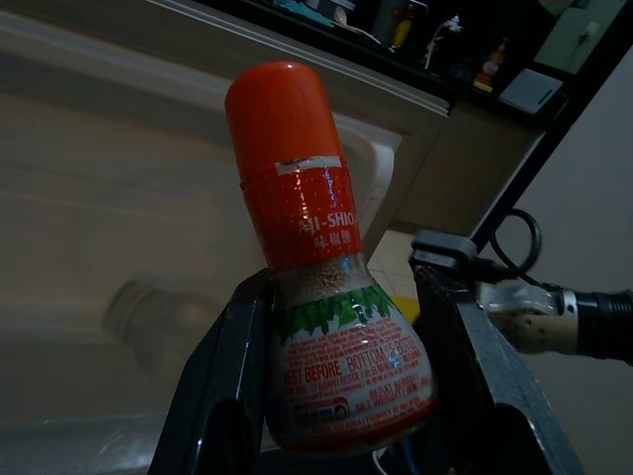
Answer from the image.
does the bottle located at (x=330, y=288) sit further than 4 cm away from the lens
Yes.
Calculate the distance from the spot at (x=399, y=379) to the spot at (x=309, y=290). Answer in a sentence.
Taking depth into account, the spot at (x=399, y=379) and the spot at (x=309, y=290) are 2.5 cm apart.
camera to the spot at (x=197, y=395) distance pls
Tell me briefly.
The camera depth at the spot at (x=197, y=395) is 6.5 cm.
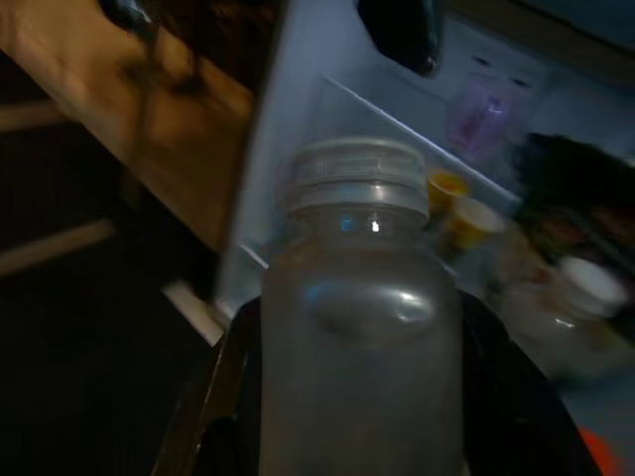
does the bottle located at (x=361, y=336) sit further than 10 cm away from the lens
No.
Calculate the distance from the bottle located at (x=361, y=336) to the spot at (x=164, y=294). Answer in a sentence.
Taking depth into account, the bottle located at (x=361, y=336) and the spot at (x=164, y=294) are 95.4 cm apart.
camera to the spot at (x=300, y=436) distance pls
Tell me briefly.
The camera depth at the spot at (x=300, y=436) is 7.5 cm.
